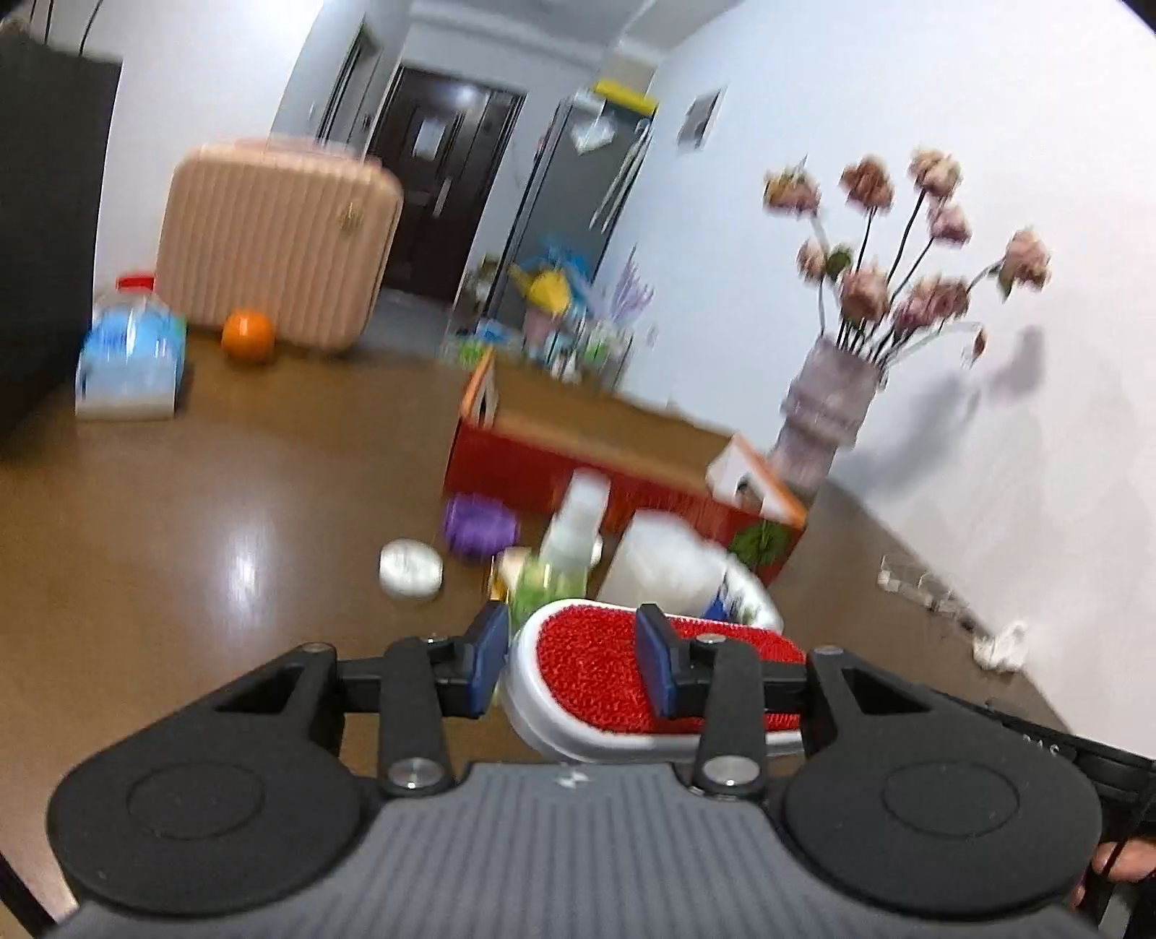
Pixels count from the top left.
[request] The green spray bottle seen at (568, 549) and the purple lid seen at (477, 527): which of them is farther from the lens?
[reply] the purple lid
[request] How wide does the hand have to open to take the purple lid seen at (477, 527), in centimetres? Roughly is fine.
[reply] 6 cm
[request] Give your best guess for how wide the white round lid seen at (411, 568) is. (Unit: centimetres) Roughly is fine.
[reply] 4 cm
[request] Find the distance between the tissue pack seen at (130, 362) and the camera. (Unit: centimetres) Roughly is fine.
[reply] 33 cm
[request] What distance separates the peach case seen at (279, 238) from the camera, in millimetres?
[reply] 520 mm
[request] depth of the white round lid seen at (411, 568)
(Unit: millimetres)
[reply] 330 mm
